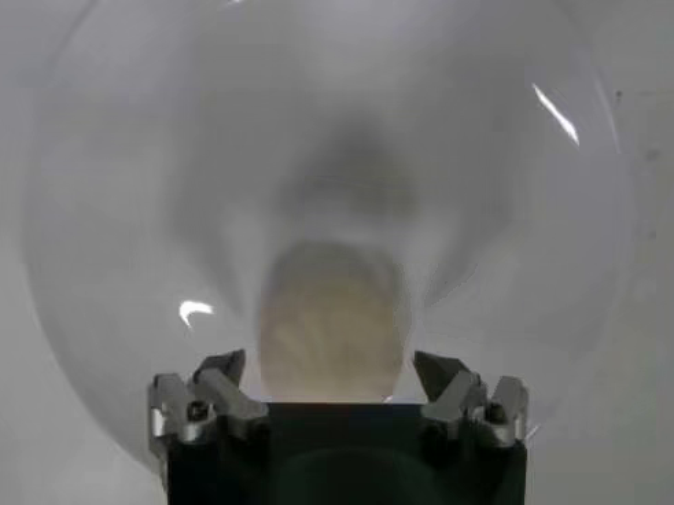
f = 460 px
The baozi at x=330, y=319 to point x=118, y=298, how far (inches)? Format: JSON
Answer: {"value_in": 4.6}
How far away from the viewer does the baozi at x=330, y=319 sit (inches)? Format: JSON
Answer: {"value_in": 10.4}
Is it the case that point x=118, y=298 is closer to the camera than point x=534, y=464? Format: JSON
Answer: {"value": true}
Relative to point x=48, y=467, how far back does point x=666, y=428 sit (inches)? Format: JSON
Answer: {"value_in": 1.7}
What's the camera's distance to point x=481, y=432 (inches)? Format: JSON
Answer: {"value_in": 6.0}
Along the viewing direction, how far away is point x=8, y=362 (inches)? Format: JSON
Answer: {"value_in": 9.8}
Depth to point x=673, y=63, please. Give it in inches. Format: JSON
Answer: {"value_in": 11.1}
